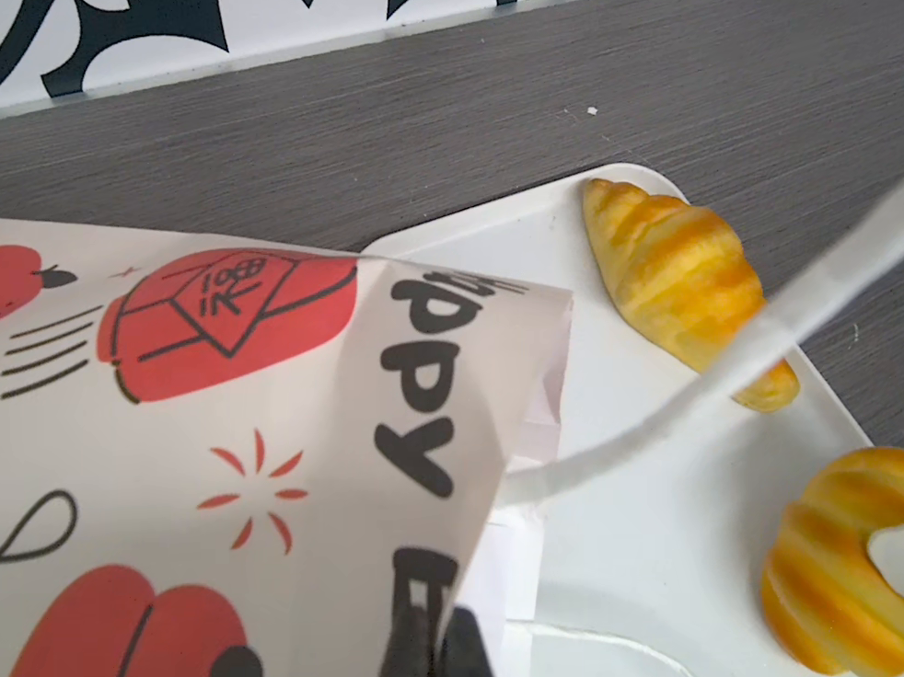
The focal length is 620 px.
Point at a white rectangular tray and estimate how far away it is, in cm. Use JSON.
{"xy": [661, 537], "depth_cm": 29.2}
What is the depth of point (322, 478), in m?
0.12
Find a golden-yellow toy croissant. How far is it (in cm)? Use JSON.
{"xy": [840, 617], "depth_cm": 25.2}
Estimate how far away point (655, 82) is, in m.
0.46
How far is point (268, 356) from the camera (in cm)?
13.8
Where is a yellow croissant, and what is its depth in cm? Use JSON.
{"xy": [686, 292], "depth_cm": 31.4}
